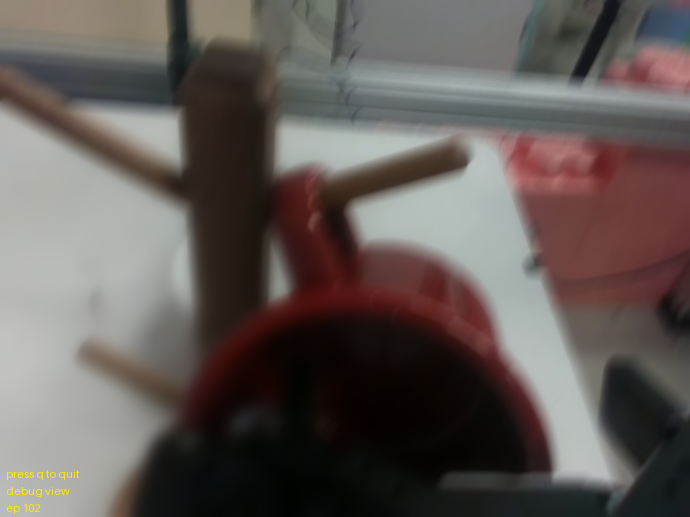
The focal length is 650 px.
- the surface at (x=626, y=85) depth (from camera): 1.10 m
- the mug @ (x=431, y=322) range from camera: 0.17 m
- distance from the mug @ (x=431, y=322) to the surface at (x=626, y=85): 1.08 m
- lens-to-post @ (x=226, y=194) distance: 0.18 m
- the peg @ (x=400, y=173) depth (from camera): 0.18 m
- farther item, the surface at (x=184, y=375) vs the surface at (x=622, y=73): the surface at (x=622, y=73)
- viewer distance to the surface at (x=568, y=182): 1.13 m
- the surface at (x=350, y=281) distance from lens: 0.18 m
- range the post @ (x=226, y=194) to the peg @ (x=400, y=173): 0.05 m
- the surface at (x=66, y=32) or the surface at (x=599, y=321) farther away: the surface at (x=599, y=321)
